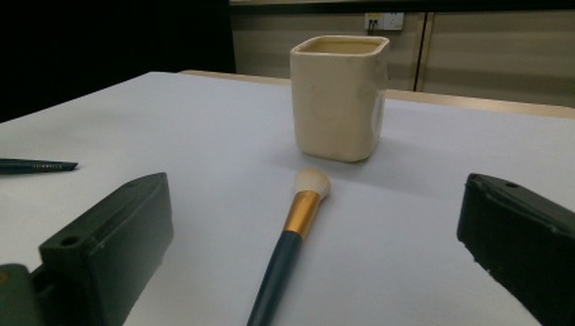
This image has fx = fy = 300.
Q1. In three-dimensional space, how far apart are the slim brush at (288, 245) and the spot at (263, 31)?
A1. From the slim brush at (288, 245) to the spot at (263, 31) it is 1.645 m.

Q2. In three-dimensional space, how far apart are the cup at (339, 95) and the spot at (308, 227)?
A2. From the cup at (339, 95) to the spot at (308, 227) it is 0.119 m.

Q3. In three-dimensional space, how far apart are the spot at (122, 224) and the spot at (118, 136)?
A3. From the spot at (122, 224) to the spot at (118, 136) it is 0.391 m.

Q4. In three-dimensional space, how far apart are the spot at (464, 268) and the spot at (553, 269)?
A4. From the spot at (464, 268) to the spot at (553, 269) it is 0.148 m.

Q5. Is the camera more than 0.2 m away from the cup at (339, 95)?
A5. Yes.

